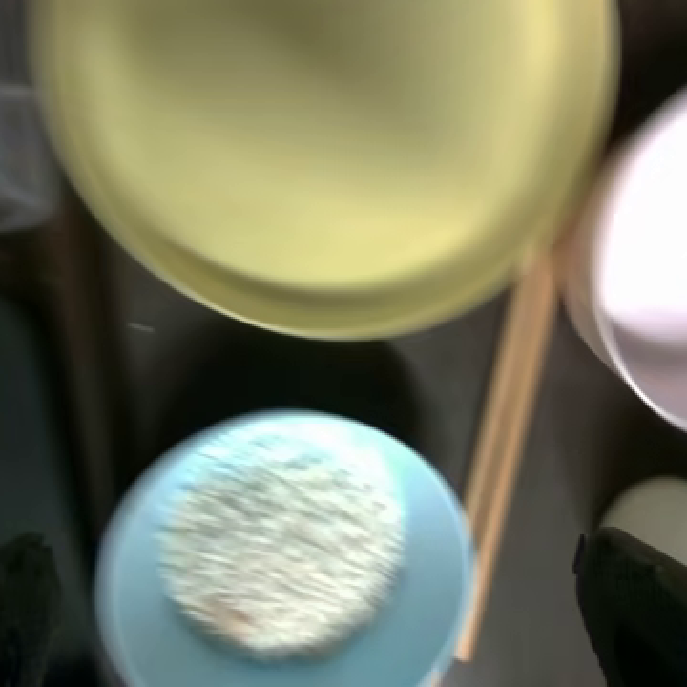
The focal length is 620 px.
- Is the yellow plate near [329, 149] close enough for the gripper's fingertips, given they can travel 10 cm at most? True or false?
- False
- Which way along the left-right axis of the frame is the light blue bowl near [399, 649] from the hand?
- Right
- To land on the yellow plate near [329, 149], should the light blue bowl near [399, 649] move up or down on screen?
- Up
